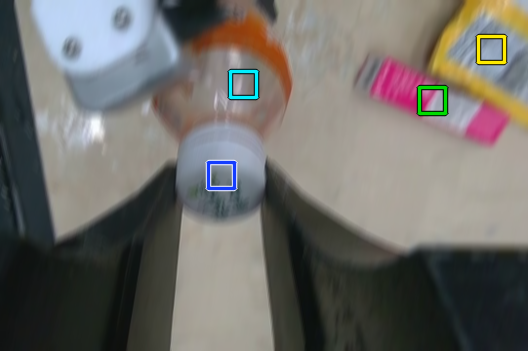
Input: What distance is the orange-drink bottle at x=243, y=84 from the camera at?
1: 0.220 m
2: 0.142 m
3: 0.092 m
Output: 2
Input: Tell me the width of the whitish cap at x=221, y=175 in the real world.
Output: 0.028 m
